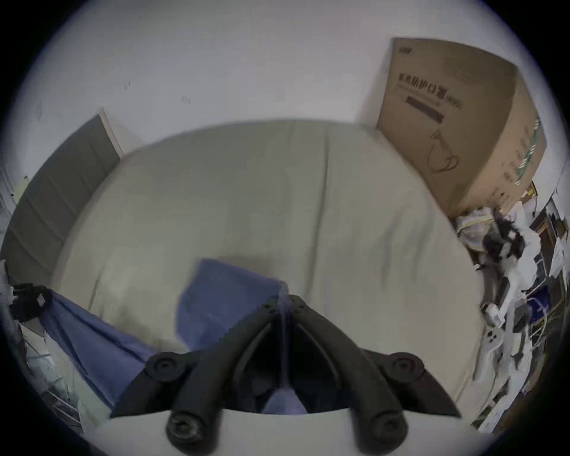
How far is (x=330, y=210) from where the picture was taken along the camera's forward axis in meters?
0.336

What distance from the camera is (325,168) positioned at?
425mm

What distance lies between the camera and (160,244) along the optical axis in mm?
297

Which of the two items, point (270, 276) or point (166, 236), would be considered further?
point (166, 236)

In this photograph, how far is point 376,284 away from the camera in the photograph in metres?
0.244

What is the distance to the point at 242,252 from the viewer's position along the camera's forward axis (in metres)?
0.285

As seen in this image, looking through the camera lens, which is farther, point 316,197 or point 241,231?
point 316,197

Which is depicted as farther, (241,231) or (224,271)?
(241,231)

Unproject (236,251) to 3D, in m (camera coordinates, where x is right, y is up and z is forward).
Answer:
(-0.084, -0.041, 0.286)

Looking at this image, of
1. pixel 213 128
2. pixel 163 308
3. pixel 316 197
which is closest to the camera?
pixel 163 308

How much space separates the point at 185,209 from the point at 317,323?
38.4cm

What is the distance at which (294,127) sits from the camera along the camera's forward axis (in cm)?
60.0

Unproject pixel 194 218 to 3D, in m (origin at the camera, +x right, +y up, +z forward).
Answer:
(-0.196, 0.021, 0.333)

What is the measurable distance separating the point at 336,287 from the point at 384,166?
0.407 m

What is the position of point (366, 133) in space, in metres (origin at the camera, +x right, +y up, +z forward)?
(0.347, 0.402, 0.591)

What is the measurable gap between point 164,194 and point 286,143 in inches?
16.03

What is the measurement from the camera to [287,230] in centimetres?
31.0

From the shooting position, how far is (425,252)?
271 millimetres

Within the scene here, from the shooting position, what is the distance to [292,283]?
25.3 cm

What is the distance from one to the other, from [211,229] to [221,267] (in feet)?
0.311

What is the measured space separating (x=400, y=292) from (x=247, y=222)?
1.015 feet

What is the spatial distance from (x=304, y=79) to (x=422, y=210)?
0.666 m

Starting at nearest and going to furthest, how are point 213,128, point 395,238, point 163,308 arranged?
point 163,308 → point 395,238 → point 213,128
